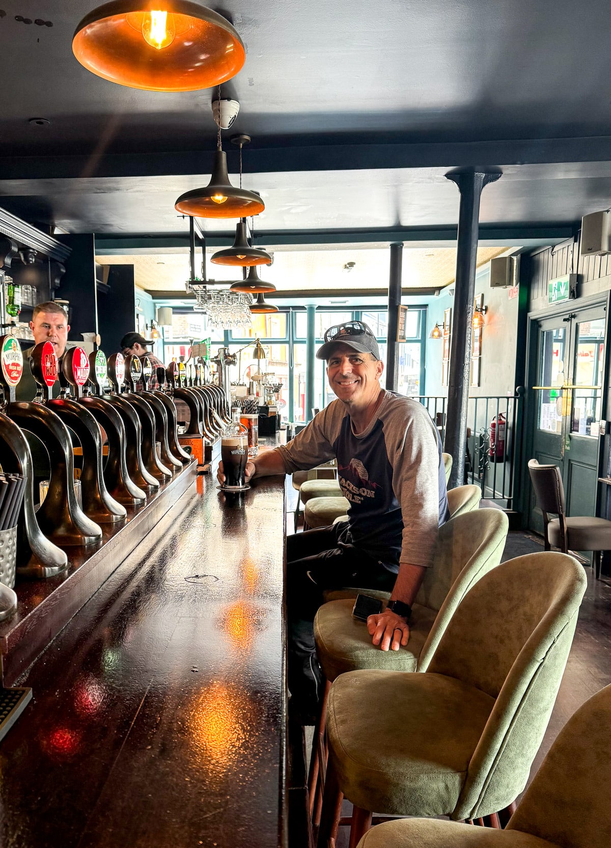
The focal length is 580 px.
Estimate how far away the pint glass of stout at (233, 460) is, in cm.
237.3
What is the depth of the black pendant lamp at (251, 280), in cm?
456.6
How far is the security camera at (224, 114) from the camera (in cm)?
337.9
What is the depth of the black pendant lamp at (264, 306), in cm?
635.5
